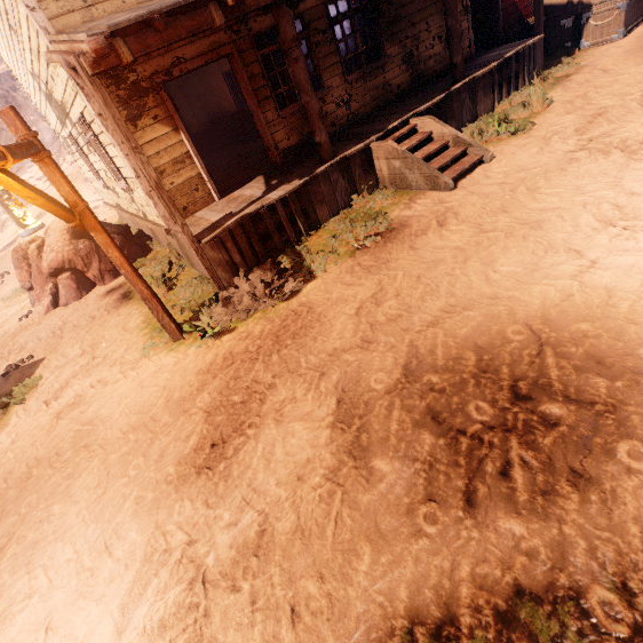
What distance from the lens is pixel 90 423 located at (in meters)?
4.89

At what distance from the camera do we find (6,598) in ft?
10.4

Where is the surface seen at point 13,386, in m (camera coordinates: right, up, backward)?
(-5.74, -1.21, -6.68)

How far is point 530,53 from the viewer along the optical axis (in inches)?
370

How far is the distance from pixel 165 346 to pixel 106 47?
390 cm

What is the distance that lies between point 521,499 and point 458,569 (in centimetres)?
63

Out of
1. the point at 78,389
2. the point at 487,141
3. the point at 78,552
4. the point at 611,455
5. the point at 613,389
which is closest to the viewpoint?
the point at 611,455

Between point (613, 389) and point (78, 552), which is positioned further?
point (78, 552)

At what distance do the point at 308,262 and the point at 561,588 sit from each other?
16.5 ft

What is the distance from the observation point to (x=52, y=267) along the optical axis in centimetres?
927

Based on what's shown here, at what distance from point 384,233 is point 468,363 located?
333cm

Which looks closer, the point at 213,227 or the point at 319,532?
the point at 319,532

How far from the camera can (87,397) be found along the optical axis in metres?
5.44

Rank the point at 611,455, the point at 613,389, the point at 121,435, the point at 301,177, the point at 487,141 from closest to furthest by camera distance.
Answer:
the point at 611,455 < the point at 613,389 < the point at 121,435 < the point at 301,177 < the point at 487,141

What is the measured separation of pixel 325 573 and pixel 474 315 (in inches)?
112

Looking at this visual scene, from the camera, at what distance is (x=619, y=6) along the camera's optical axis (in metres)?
9.84

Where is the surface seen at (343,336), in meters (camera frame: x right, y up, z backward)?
(0.27, -0.20, -4.46)

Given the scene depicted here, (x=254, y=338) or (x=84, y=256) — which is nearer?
(x=254, y=338)

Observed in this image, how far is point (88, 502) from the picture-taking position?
3.76 metres

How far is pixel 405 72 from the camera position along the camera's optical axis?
382 inches

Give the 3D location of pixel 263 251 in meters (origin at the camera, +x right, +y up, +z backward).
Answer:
(-1.07, 1.28, -6.75)

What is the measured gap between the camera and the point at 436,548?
239 centimetres

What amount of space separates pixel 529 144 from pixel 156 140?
695cm
